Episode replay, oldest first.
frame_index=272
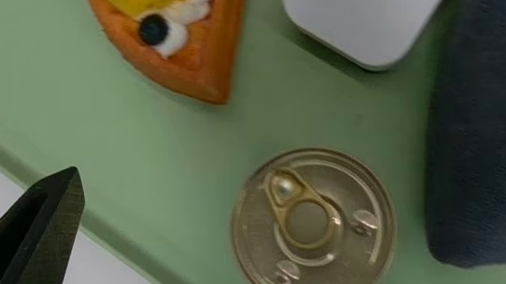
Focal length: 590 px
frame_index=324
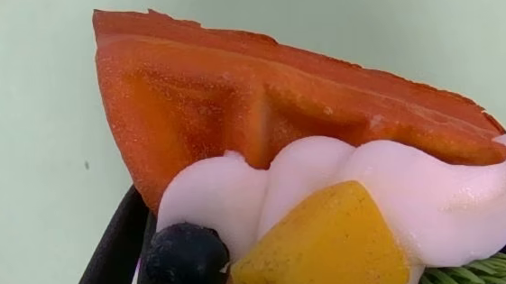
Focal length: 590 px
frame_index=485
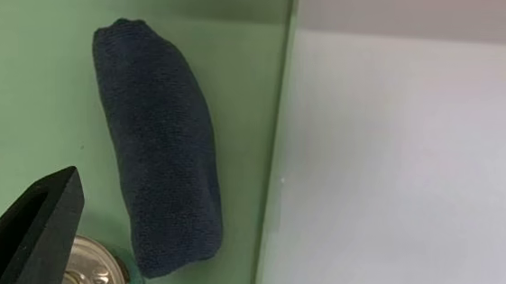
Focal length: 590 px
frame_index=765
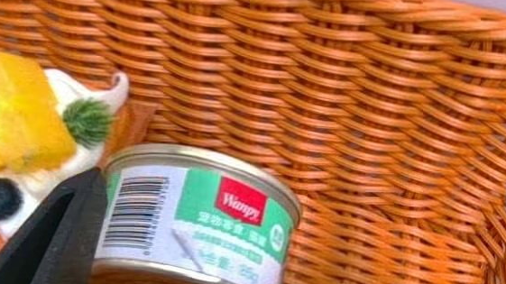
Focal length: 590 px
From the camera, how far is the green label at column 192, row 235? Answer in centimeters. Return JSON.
{"result_cm": 16.6}

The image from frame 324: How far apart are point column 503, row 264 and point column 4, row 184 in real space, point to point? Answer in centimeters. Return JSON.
{"result_cm": 19.0}

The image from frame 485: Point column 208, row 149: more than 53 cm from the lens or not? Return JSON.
{"result": false}

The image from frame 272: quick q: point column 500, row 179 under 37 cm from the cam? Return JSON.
{"result": true}

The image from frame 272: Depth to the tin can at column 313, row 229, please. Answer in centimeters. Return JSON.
{"result_cm": 23.2}

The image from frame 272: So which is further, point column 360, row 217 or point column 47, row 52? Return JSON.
{"result": "point column 47, row 52"}

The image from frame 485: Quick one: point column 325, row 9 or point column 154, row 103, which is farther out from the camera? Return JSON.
{"result": "point column 325, row 9"}

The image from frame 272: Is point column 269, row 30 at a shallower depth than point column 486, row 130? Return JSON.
{"result": false}

